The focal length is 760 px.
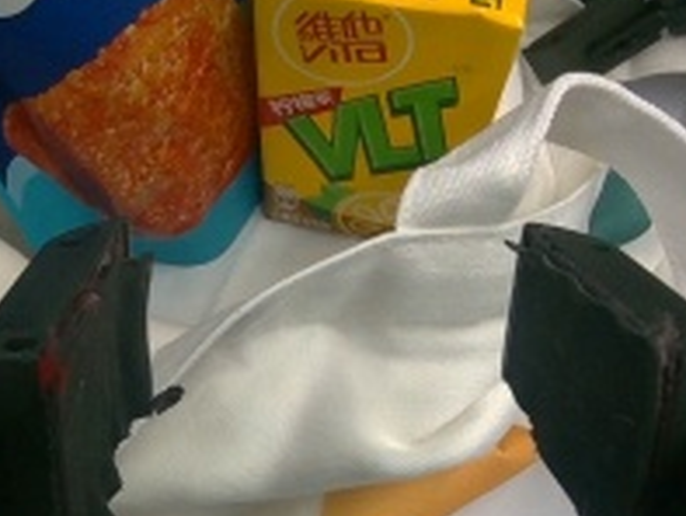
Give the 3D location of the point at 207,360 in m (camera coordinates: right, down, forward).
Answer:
(-0.028, 0.021, 0.155)

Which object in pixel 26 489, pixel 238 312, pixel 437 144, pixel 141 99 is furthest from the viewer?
pixel 437 144

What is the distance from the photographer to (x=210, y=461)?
155 millimetres

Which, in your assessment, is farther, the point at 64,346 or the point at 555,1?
the point at 555,1

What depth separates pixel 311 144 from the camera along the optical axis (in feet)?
0.729

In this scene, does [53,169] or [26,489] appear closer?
[26,489]

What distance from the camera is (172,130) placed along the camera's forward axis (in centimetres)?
19.8

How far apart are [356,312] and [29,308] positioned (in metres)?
0.094

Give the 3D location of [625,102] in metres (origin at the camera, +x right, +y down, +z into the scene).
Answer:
(0.058, -0.033, 0.166)

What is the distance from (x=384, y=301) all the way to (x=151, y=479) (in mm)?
62

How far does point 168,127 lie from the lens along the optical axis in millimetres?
196

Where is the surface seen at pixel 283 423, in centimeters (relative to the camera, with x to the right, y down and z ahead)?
(-1.3, 3.5, 15.8)

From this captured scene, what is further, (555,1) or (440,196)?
(555,1)

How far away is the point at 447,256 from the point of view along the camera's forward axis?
0.524 ft

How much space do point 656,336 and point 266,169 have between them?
0.171 metres

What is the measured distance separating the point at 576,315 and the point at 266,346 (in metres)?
0.082

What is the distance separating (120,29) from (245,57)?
0.174 feet

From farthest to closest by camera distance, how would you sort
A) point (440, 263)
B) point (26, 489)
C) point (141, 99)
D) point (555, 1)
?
point (555, 1)
point (141, 99)
point (440, 263)
point (26, 489)

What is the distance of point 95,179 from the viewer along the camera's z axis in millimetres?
195

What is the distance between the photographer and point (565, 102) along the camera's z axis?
16.4 cm

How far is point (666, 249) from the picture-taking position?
0.194 m

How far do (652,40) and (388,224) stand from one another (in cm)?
10.9

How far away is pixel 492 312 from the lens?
0.572 ft
